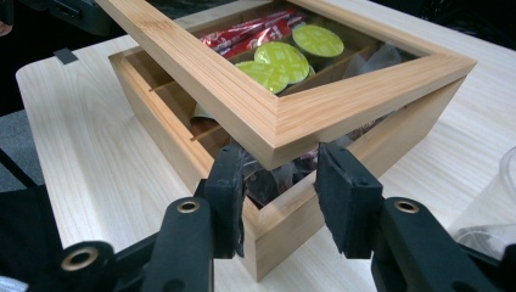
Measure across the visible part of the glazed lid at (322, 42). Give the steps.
True span ≈ 5.3 cm
Edges: (294, 29), (341, 52)
Apparent span = √((341 - 294)² + (52 - 29)²) = 52 px
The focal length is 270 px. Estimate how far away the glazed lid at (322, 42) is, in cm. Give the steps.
Distance = focal length × true span / apparent span = 270 × 5.3 / 52 = 27.5 cm
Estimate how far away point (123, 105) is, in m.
0.317
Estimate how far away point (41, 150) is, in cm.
27.0
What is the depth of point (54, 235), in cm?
26.2
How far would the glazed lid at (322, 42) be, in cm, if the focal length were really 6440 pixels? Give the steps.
Distance = focal length × true span / apparent span = 6440 × 5.3 / 52 = 656.4 cm
